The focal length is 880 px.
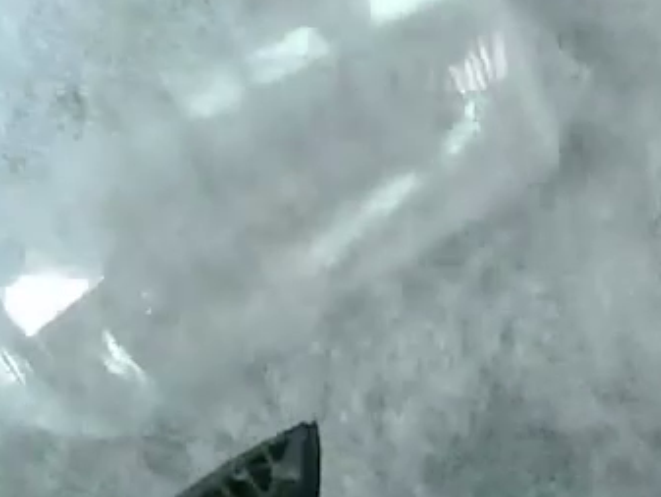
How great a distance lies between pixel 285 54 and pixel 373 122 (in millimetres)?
21

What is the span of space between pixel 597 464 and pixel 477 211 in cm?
4.9

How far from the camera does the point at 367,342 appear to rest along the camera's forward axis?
0.514 feet

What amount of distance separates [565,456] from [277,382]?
5.2cm

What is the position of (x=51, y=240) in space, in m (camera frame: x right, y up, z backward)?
(-0.052, 0.001, -0.170)

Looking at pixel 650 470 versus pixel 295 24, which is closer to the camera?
pixel 650 470

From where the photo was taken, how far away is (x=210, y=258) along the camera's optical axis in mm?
164

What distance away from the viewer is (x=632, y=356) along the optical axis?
0.485 ft

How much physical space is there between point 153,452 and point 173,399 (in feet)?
0.033

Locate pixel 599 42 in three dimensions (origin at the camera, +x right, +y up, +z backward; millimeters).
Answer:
(48, 37, -158)

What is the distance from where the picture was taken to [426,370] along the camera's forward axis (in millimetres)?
154

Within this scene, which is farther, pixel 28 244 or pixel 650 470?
pixel 28 244

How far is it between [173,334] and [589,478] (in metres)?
0.078

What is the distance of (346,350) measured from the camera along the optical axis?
0.515 ft

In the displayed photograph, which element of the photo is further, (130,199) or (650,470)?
(130,199)

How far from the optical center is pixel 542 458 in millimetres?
148

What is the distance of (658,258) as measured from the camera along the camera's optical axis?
0.150 m

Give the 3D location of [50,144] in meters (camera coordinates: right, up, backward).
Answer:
(-0.053, 0.019, -0.174)

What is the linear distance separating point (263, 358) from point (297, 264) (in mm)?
18

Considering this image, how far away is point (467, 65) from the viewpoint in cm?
16.2

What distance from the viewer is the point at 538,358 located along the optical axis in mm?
151
